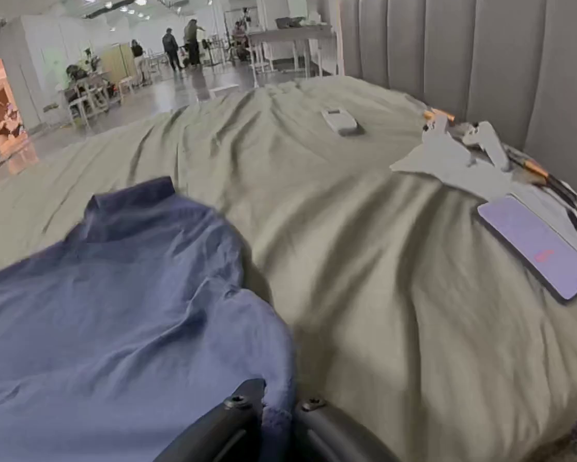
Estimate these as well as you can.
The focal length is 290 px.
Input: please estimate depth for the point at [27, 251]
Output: 35.2 cm
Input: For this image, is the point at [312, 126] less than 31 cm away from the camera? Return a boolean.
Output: false
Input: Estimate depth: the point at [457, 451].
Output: 13.0 cm
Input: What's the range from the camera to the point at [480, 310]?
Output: 21.3 cm
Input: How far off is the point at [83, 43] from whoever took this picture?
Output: 492.2 cm
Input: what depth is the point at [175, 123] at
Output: 75.1 cm
